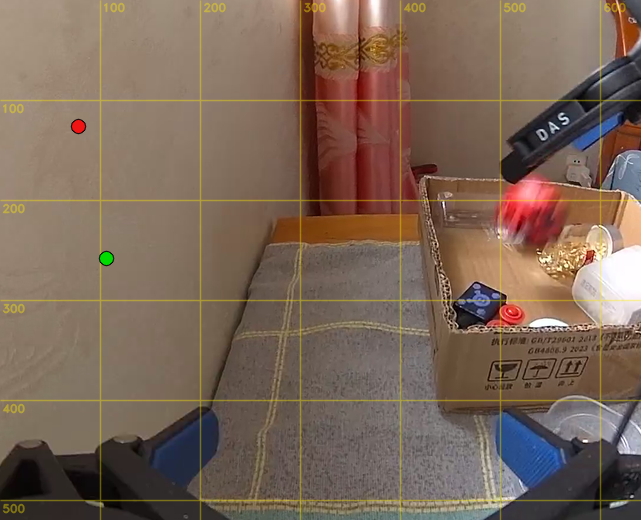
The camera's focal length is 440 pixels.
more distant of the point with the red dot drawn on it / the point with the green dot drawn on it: point with the green dot drawn on it
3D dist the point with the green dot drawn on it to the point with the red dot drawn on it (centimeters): 6.4
